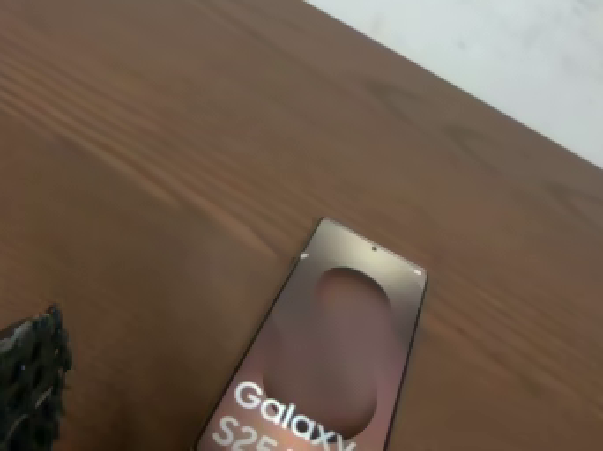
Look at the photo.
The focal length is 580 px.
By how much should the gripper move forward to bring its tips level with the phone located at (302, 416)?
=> 10.1 cm
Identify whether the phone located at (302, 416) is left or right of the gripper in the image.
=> left
